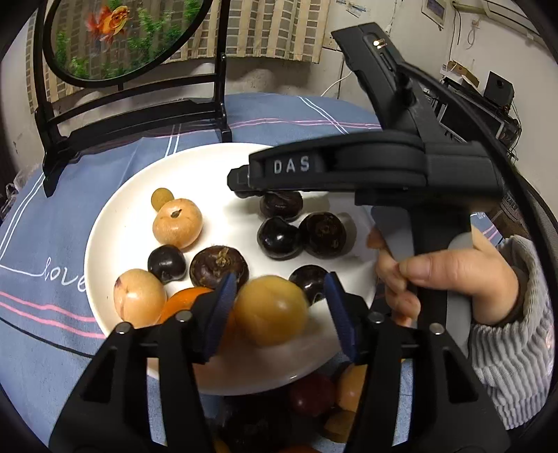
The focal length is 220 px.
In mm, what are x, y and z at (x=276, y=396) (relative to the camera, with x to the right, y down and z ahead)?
(-2, 107, 98)

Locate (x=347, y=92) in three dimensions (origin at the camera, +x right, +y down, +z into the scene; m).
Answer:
(0.379, -0.710, 0.983)

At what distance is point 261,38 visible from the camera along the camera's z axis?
2.158 ft

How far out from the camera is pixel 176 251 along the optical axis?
0.488 ft

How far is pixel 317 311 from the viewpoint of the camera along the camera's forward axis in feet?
0.479

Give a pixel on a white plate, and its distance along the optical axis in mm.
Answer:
(216, 160), 243 mm

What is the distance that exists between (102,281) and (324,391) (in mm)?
179

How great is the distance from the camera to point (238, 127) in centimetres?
35.3

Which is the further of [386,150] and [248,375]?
[248,375]

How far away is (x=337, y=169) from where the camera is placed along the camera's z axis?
7.9 cm

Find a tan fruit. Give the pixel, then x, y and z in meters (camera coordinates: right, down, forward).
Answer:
(270, 310), at (-0.005, 0.050, 0.112)

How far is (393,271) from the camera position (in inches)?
4.06

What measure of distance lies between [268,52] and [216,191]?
763mm

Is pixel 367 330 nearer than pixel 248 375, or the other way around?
pixel 367 330

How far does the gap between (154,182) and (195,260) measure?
0.406 feet

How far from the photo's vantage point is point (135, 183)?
192 mm

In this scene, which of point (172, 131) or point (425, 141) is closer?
point (425, 141)

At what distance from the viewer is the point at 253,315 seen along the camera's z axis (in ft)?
0.370

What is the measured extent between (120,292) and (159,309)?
0.094ft
